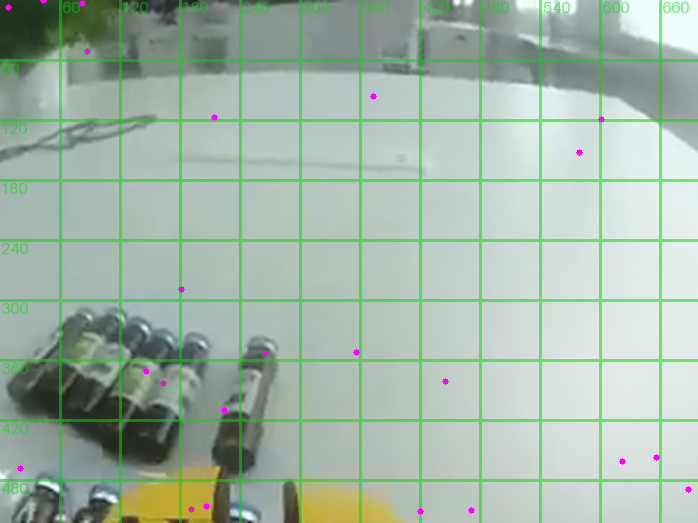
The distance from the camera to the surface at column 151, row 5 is 471.7 cm.
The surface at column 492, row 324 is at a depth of 26.1 cm.
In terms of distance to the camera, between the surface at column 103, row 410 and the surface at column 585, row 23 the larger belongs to the surface at column 585, row 23.
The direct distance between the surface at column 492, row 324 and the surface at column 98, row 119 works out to 72.7 cm.
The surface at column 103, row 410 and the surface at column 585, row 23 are 258.2 cm apart.
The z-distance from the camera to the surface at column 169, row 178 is 46.2 cm.
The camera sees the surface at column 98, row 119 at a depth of 71.1 cm.
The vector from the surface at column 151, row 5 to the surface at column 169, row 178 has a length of 555.8 cm.
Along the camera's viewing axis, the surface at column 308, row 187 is 43.6 cm out.
